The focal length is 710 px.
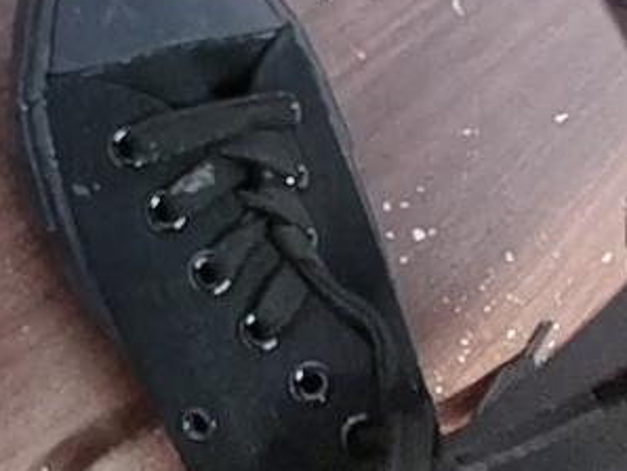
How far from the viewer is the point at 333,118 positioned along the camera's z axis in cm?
19.3

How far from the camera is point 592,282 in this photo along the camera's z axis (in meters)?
0.287

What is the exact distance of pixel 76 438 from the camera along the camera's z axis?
17.3 cm

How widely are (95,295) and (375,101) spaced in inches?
5.04

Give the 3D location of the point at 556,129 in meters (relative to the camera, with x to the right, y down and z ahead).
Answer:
(0.106, -0.044, 0.294)

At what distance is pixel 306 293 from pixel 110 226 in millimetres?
45

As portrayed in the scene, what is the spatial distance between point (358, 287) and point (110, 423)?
7.5 centimetres

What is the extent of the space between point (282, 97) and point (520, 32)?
0.546 ft

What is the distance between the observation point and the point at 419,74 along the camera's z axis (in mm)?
258

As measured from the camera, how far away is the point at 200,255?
5.98 inches

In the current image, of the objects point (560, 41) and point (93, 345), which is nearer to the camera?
point (93, 345)

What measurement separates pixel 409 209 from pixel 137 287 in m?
0.118

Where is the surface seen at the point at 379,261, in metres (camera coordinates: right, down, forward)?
(0.018, 0.007, 0.192)

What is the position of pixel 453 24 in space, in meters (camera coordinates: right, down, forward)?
(0.057, -0.084, 0.274)

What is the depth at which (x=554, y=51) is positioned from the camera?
0.305 metres

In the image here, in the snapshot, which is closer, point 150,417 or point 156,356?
point 156,356

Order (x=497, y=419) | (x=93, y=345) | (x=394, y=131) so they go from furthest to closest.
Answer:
(x=394, y=131)
(x=93, y=345)
(x=497, y=419)

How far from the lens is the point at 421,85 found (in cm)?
25.7

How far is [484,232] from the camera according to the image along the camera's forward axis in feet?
0.850

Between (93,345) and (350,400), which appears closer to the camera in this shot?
(350,400)

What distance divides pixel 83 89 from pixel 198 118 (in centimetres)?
2.7

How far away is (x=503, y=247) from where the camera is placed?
0.862ft

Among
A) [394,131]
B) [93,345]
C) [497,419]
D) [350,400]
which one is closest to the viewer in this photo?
[497,419]
